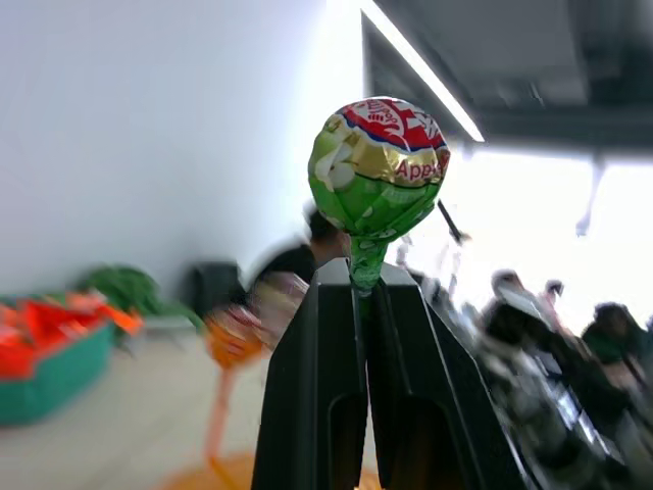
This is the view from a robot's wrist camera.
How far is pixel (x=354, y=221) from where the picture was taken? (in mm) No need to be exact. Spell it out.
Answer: Seventy-four millimetres.
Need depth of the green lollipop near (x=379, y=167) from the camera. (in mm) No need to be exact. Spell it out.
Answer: Seventy millimetres.
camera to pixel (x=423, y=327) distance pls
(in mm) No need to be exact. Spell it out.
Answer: Sixty-eight millimetres.
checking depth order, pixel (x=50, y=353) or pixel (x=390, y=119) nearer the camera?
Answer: Pixel (x=390, y=119).
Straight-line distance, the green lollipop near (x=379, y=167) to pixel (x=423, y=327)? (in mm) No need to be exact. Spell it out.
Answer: Twenty-eight millimetres.
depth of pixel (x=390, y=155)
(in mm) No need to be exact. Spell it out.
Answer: Seventy millimetres.
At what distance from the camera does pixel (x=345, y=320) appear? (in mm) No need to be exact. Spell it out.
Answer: Sixty-seven millimetres.
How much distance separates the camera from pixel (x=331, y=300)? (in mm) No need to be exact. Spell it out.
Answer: Seventy-two millimetres.
